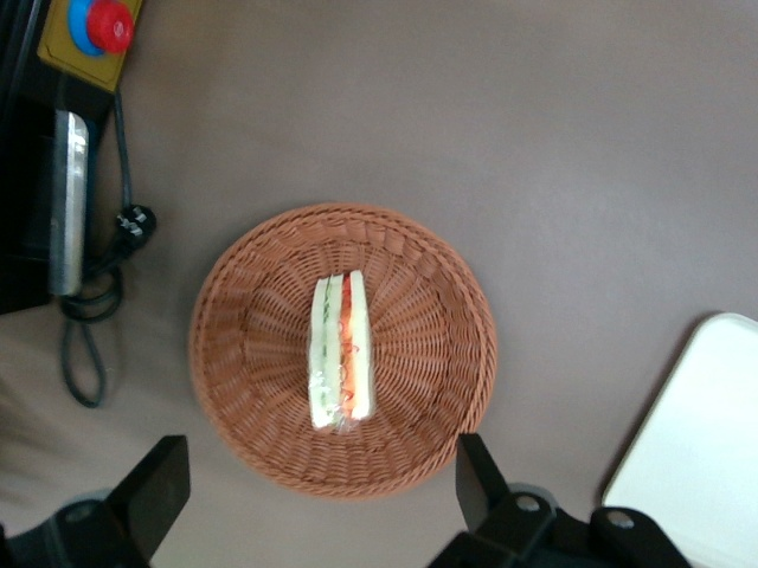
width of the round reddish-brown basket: 29.2 cm.
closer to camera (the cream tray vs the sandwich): The sandwich.
